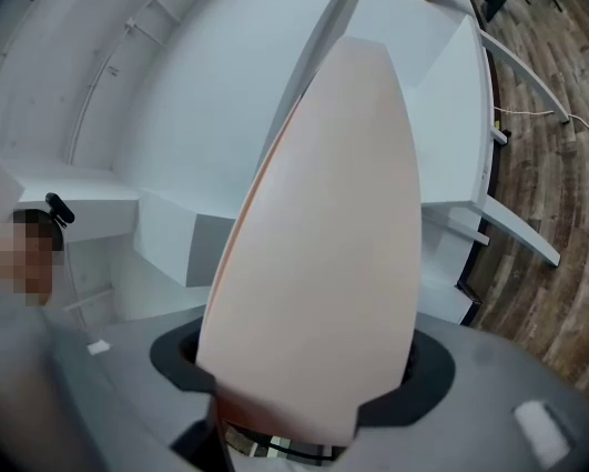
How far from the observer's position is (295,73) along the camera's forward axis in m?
0.702

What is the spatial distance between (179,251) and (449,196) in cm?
117.2

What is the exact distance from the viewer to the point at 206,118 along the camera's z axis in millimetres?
836

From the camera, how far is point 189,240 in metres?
0.779

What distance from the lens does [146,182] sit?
1.022m

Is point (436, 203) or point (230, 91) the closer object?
point (436, 203)

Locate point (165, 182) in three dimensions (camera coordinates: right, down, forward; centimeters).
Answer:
(-90.0, -35.3, 97.6)

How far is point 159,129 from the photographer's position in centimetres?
93.7

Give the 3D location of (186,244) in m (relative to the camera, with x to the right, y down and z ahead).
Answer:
(-0.552, 0.052, 0.787)

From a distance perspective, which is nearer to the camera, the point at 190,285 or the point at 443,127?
the point at 443,127

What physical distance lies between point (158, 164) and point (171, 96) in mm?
559

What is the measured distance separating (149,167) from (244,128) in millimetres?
874

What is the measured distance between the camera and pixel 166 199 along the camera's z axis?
2.600 feet

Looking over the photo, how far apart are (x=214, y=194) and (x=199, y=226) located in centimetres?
23.5

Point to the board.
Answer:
[324,230]

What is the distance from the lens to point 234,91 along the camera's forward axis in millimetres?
771

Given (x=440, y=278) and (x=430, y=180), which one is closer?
(x=430, y=180)

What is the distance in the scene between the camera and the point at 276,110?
0.741 meters
